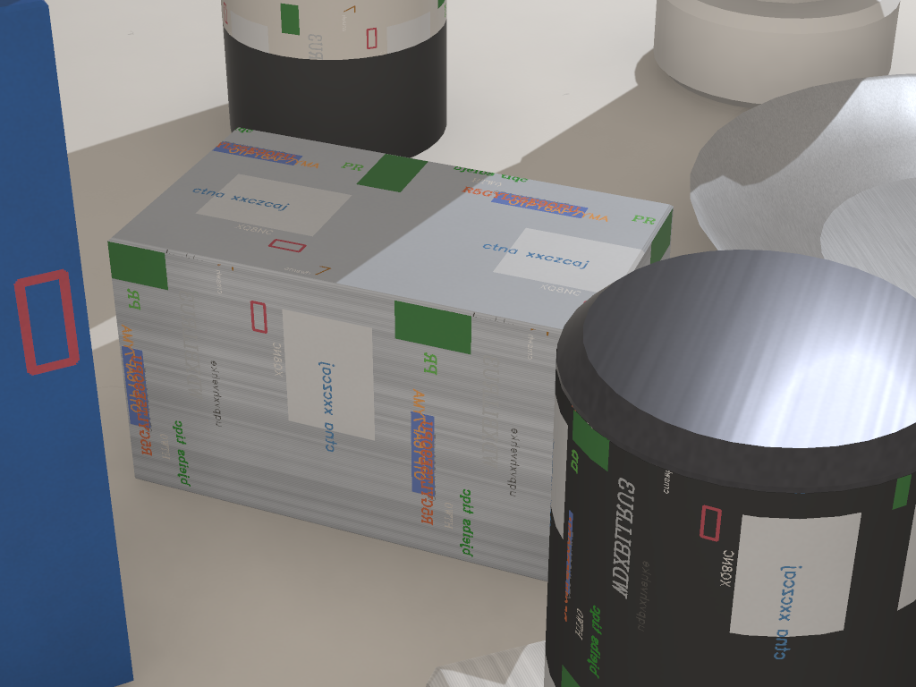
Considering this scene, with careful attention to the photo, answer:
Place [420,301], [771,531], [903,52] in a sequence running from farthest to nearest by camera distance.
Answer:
1. [903,52]
2. [420,301]
3. [771,531]

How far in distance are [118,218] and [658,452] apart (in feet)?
1.126

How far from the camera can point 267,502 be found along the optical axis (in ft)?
1.441

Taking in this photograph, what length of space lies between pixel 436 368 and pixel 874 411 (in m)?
0.150

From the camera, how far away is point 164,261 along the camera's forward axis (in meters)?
0.413

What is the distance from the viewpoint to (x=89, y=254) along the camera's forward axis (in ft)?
1.807

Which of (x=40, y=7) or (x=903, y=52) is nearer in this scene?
(x=40, y=7)

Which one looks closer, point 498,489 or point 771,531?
point 771,531

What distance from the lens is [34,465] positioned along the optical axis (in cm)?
35.1

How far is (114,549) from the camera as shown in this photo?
370 mm

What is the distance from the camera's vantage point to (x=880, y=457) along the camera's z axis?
258 mm

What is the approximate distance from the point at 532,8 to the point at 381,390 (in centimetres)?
34.9

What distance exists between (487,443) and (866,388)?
14.7 centimetres

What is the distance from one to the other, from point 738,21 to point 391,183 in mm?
230

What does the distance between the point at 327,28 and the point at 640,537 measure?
336 millimetres

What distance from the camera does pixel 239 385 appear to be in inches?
16.67

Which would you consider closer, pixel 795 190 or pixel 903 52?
pixel 795 190

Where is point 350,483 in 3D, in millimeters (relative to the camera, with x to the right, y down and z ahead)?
(-26, 33, 426)

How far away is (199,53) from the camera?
0.682 meters

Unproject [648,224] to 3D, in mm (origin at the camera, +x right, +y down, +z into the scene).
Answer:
(45, -28, 422)

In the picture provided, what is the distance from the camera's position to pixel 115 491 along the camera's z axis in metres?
0.449

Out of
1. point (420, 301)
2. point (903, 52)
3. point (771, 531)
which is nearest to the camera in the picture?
point (771, 531)

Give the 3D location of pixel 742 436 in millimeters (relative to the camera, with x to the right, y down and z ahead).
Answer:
(41, 13, 259)
